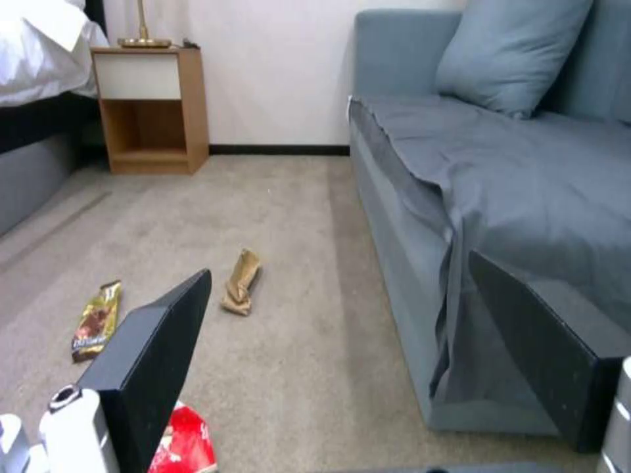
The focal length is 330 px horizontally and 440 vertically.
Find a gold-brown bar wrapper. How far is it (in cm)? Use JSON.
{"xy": [96, 320], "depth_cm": 71.8}
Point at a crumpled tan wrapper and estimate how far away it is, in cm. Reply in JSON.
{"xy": [242, 280], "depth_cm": 81.8}
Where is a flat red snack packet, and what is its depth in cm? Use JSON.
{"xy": [185, 446], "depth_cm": 47.6}
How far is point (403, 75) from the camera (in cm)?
158.1
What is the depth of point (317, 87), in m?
1.775
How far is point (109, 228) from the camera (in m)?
1.114
